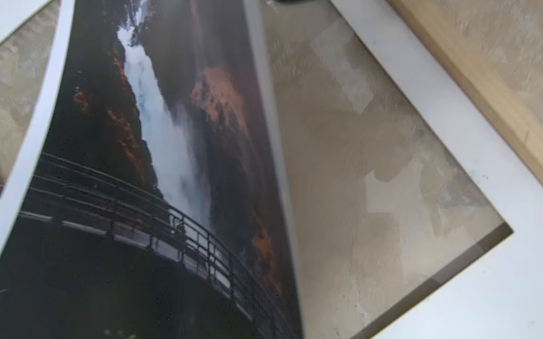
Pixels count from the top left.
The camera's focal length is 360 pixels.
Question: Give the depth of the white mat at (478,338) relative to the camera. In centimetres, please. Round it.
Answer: ~18 centimeters

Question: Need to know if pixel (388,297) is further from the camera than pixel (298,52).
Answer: No

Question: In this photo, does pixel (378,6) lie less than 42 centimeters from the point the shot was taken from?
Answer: Yes

